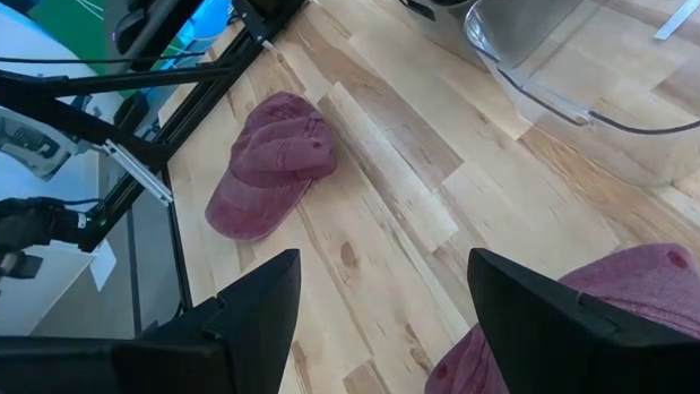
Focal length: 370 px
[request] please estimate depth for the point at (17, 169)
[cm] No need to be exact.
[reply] 249
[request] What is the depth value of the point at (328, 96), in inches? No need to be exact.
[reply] 20
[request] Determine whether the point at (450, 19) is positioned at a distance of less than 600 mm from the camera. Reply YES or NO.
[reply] YES
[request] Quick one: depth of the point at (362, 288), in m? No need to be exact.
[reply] 0.37
